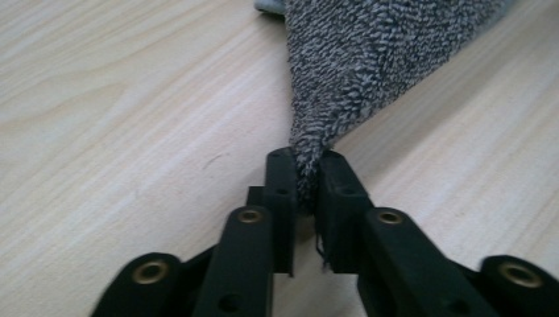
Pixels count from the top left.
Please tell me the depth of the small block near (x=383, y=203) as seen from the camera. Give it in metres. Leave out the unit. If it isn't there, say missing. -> missing
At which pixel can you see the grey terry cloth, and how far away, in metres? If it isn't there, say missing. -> (x=369, y=60), 0.096 meters
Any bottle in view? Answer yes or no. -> no
